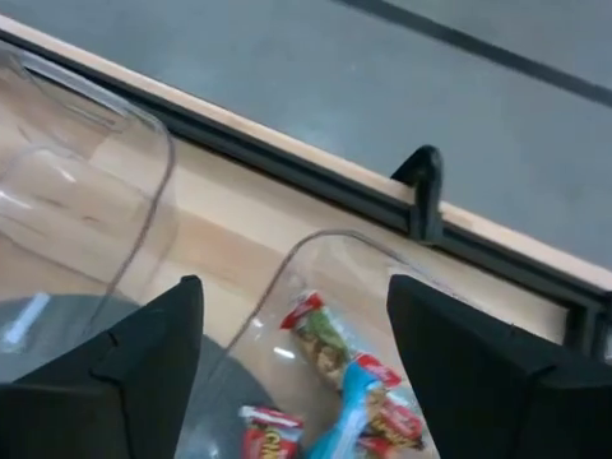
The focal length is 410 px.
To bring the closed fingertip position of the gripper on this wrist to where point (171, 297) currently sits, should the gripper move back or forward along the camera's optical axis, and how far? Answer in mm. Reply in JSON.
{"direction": "back", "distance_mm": 20}

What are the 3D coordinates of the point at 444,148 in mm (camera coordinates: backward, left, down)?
(-1361, -434, -257)

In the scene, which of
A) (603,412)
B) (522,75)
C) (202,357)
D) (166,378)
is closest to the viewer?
(603,412)

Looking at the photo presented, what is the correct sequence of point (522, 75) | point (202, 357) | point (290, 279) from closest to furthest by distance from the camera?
point (202, 357) → point (290, 279) → point (522, 75)

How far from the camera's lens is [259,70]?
1341 mm

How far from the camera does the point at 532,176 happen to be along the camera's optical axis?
1.386 m

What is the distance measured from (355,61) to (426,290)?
143.9cm

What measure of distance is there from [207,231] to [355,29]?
1349 mm

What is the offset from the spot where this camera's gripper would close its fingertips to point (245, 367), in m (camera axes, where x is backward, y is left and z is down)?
(-0.181, 0.043, 0.080)

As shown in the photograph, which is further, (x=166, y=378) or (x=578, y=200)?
(x=578, y=200)

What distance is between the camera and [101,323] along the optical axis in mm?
283

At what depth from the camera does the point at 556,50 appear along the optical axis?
5.173 ft

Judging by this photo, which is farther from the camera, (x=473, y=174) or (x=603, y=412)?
(x=473, y=174)

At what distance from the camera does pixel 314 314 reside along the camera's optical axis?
0.940ft

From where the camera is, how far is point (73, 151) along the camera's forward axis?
0.319 meters

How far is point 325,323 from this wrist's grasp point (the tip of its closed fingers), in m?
0.182

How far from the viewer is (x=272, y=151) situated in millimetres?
331

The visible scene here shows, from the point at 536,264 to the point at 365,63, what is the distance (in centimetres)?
122.3

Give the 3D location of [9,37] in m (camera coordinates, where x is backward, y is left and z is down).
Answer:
(-0.329, 0.253, -0.164)

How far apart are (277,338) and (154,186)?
15.2 cm

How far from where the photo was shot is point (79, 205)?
30.7 centimetres

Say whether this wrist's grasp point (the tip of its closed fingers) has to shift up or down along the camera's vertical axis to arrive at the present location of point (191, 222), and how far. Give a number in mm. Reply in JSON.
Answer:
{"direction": "up", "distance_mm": 23}

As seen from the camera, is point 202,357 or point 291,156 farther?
point 291,156

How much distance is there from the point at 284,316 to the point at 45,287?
0.579 ft

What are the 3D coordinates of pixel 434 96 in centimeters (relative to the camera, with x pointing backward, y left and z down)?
(-141.9, -42.1, -44.2)

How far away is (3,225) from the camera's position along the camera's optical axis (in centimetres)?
29.3

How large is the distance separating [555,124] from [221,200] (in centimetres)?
149.0
